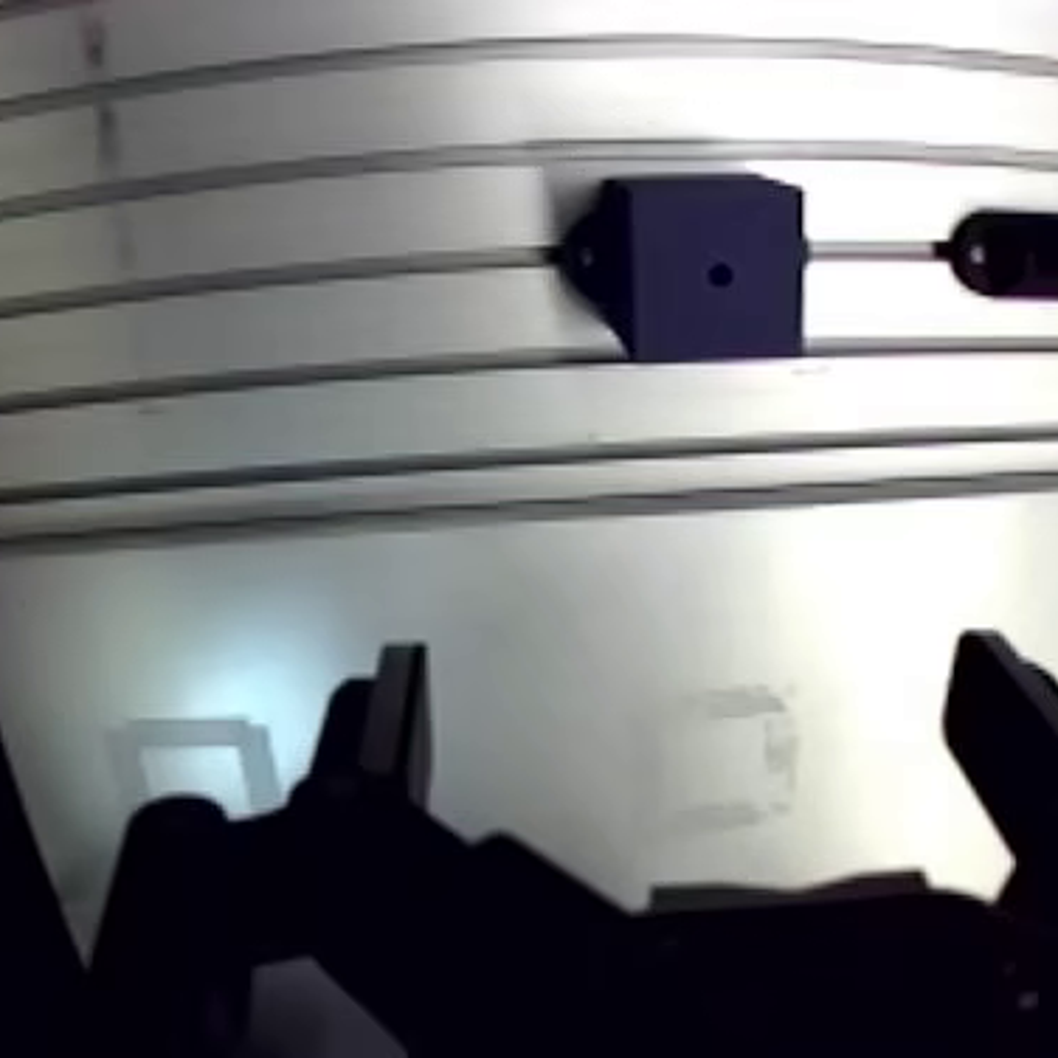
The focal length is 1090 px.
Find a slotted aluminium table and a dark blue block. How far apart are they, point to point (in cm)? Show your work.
Slotted aluminium table: pixel (583, 564), depth ≈ 55.1 cm
Dark blue block: pixel (702, 265), depth ≈ 43.3 cm
Difference across the image ≈ 13.2 cm
Depth difference = 55.1 - 43.3 = 11.8 cm
Total distance = √(difference across the image² + depth difference²) = √(13.2² + 11.8²) = 17.7 cm
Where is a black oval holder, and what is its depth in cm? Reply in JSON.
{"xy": [1042, 251], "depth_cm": 47.9}
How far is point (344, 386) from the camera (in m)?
0.519
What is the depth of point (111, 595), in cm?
54.4
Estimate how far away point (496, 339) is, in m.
0.513
